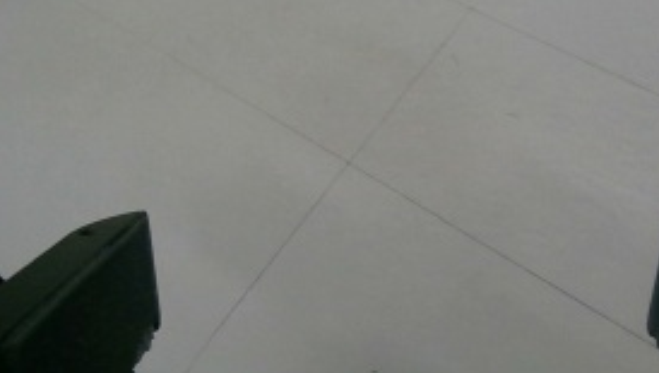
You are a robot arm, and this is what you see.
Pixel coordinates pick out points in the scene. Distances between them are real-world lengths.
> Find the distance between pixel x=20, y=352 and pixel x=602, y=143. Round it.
0.20 metres
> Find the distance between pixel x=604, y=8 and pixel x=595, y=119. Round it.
0.06 metres
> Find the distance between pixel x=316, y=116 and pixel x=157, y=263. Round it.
0.08 metres
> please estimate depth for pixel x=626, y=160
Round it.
0.19 metres
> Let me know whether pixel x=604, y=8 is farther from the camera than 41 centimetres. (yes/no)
no
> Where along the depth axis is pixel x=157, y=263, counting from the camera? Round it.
0.19 metres
